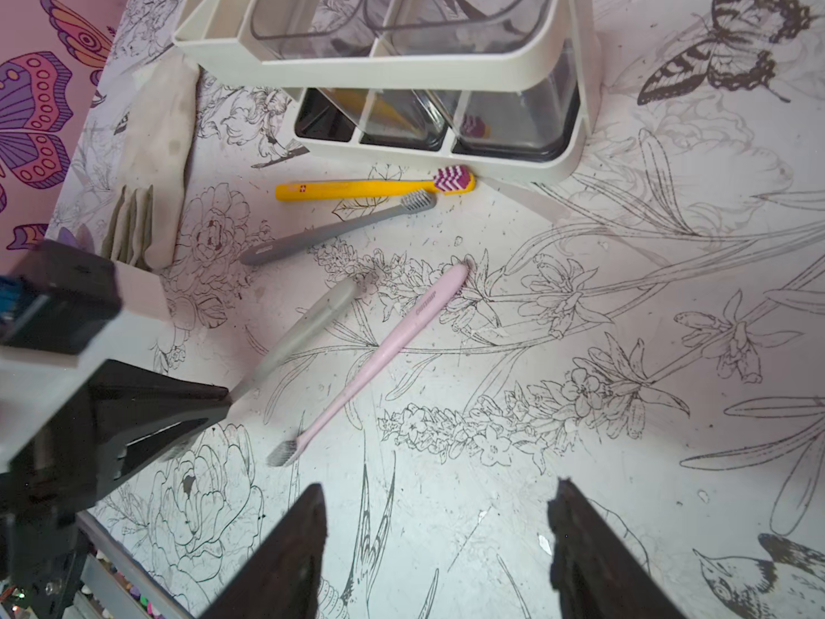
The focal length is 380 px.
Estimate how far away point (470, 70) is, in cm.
15.5
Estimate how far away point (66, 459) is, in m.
0.172
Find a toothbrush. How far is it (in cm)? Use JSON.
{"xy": [287, 452], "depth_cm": 27.1}
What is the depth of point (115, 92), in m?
0.515
